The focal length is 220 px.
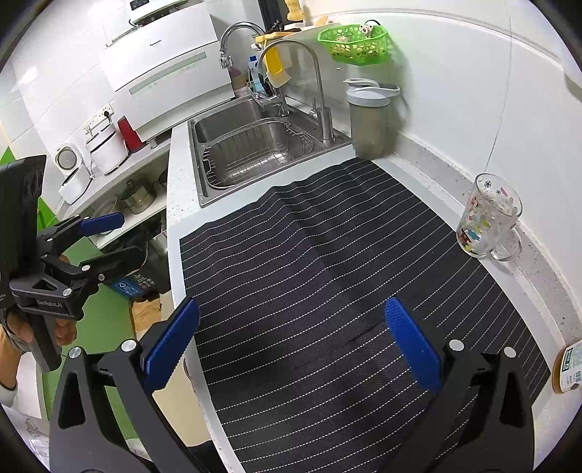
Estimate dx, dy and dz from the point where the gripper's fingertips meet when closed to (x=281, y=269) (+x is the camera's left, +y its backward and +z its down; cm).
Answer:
(1.5, -19.9, 1.3)

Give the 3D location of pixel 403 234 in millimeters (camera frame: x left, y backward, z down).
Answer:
(-178, -325, -2)

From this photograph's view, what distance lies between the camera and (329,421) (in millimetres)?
188

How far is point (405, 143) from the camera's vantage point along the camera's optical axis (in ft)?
1.33

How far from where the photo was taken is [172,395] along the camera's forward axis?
0.89m

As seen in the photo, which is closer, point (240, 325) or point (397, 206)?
point (240, 325)

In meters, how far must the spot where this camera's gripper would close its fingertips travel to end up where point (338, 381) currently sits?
0.17

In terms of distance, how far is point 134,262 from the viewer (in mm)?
134

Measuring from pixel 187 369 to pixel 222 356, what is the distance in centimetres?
6.3

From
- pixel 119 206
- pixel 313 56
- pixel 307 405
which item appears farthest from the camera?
pixel 119 206

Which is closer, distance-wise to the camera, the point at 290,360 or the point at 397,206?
the point at 290,360

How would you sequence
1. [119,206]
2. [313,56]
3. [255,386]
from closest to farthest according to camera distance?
[255,386], [313,56], [119,206]

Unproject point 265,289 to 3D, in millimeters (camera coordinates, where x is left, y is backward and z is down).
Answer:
(37, -313, 77)

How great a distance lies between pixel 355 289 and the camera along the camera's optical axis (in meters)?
0.29

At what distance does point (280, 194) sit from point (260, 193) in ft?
0.18

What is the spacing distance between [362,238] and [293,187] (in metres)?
0.17

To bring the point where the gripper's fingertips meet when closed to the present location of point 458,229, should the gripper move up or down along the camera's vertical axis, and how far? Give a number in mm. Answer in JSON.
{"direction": "up", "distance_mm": 45}

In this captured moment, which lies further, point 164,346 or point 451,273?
point 451,273

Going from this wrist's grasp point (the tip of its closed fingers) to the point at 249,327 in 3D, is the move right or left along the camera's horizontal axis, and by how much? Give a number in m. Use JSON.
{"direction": "left", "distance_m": 0.057}

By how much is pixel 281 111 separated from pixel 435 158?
0.54 meters

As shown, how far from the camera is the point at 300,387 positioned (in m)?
0.22

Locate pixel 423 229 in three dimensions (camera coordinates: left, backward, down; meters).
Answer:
(-0.216, -0.322, -0.010)

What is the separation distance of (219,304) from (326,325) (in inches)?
6.24

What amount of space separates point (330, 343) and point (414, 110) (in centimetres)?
43.7

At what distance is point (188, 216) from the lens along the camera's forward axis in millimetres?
449

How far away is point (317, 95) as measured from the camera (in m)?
0.63

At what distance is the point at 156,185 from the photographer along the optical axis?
1325 millimetres
